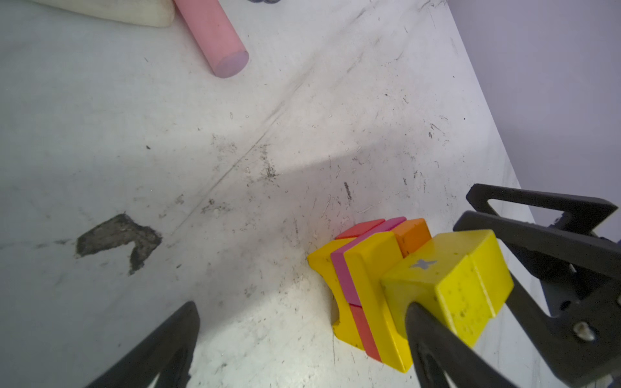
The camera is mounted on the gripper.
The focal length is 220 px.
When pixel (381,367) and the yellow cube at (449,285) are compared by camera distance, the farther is pixel (381,367).
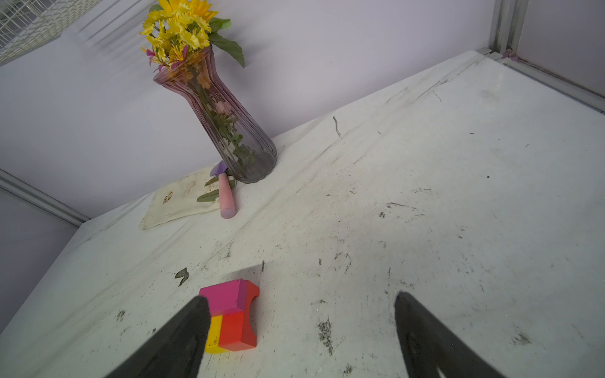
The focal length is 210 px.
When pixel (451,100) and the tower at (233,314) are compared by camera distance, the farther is pixel (451,100).
